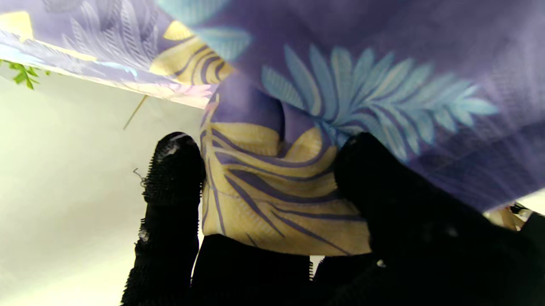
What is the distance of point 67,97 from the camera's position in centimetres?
38.3

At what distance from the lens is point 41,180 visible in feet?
1.22

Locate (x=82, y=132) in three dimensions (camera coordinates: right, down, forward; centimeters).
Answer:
(-32.0, -3.9, 40.0)

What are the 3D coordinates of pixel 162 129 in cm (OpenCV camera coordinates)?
(-21.6, -5.2, 47.9)

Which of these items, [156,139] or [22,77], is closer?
[22,77]

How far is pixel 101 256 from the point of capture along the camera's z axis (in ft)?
1.37

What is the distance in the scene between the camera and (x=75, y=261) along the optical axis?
395 millimetres

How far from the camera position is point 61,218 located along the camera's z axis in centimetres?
38.6

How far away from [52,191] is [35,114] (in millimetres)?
127

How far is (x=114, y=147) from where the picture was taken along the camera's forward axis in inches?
16.92

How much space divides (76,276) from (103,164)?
0.648 feet

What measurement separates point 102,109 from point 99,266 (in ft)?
0.93

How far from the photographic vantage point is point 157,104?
1.537 ft

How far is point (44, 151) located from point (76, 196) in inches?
3.46

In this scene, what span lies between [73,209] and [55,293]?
0.14m

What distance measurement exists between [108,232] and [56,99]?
0.24 metres

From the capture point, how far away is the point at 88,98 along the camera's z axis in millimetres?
400

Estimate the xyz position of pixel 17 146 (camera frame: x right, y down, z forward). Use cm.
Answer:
(-38.6, -1.3, 35.2)

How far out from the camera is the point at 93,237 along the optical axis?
409mm
